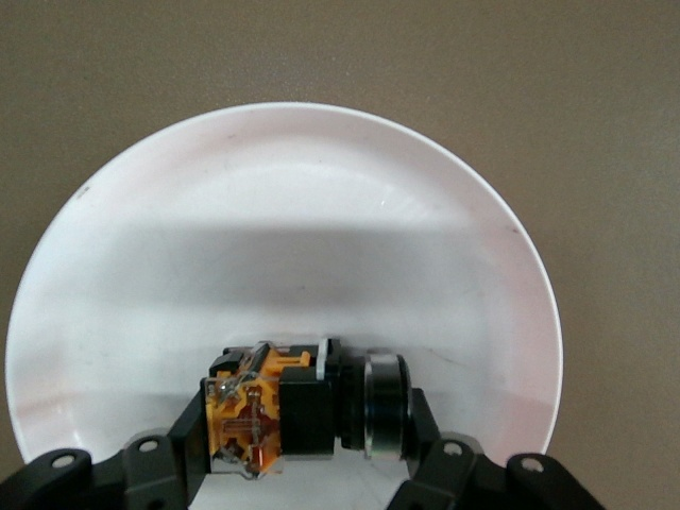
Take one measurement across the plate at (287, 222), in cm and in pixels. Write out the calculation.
Real size ≈ 16.8 cm
Opposite edges: (21, 281), (548, 282)
Apparent size = √((548 − 21)² + (282 − 281)²) = 527 px
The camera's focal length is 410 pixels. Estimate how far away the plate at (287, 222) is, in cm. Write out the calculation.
Distance from the camera = focal length × real size / apparent size = 410 × 16.8 / 527 = 13.1 cm
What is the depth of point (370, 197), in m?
0.144
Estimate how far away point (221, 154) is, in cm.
13.5
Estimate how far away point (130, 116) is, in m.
0.140
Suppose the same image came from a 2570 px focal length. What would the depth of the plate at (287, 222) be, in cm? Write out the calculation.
Distance from the camera = focal length × real size / apparent size = 2570 × 16.8 / 527 = 81.9 cm
